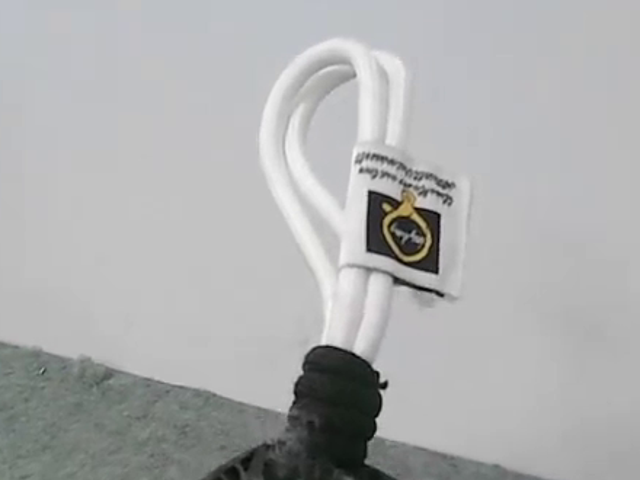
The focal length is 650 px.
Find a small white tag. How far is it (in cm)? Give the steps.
Pixel: (406, 204)
Endpoints: (398, 282), (415, 160)
Apparent size = sqrt((415 - 398)^2 + (282 - 160)^2) = 123 px
True size ≈ 2.5 cm
Distance = focal length * true size / apparent size = 650 * 2.5 / 123 = 13.2 cm
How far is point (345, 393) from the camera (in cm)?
12.4
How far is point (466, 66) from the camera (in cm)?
35.5
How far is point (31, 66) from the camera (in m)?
0.434
